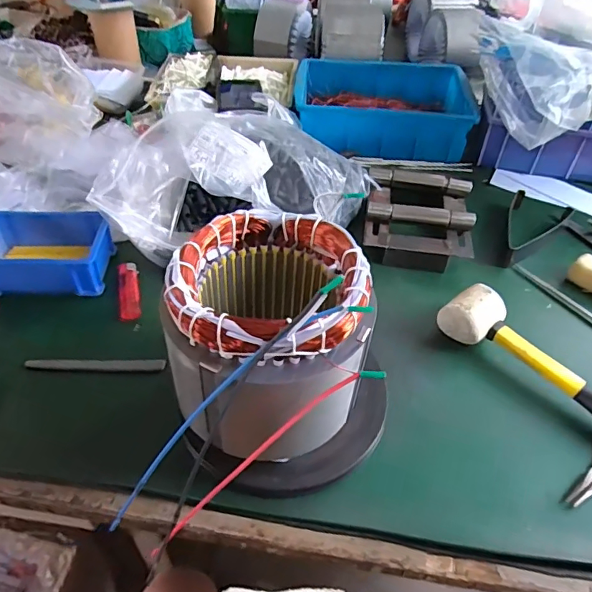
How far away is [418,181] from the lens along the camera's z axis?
675 millimetres

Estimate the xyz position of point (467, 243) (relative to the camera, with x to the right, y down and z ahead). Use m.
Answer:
(0.215, -0.066, 0.603)

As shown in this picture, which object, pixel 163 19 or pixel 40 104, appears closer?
pixel 40 104

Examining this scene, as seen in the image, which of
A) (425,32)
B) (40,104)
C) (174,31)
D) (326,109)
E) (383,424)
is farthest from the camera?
(174,31)

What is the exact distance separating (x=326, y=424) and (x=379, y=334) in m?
0.165

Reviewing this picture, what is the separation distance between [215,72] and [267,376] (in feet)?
2.432

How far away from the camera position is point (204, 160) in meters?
0.552

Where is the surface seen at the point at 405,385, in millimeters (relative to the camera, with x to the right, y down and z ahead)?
(109, 89, 482)

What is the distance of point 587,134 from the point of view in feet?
2.361

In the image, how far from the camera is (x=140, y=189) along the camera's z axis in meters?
0.635

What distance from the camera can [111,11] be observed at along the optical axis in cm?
97.3

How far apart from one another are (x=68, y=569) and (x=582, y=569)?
2.540 feet

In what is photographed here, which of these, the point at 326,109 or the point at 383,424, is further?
the point at 326,109

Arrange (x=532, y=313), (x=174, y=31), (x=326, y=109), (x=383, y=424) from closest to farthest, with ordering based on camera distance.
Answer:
(x=383, y=424) → (x=532, y=313) → (x=326, y=109) → (x=174, y=31)

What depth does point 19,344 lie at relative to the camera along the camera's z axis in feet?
1.676

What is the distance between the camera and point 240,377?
0.299 metres

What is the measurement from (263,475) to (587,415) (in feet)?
0.990

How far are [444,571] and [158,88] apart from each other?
2.687 feet

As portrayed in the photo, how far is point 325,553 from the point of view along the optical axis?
0.375 meters

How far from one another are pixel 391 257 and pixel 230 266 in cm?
27.1

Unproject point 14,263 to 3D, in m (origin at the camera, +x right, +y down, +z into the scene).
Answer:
(-0.312, -0.035, 0.533)

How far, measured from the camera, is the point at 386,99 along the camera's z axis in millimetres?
898

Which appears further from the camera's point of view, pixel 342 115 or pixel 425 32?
pixel 425 32
